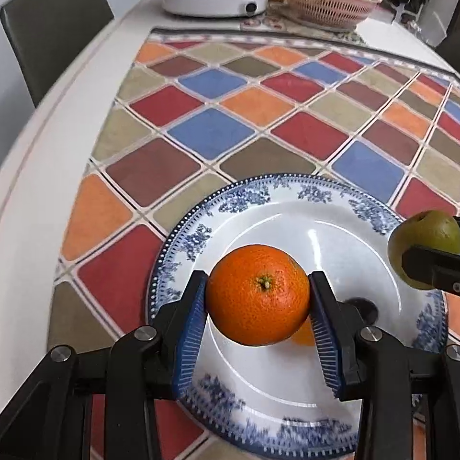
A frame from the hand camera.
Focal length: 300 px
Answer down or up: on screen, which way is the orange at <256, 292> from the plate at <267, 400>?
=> up
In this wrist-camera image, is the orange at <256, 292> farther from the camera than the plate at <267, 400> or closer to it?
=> closer
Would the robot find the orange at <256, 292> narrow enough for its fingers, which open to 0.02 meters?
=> no
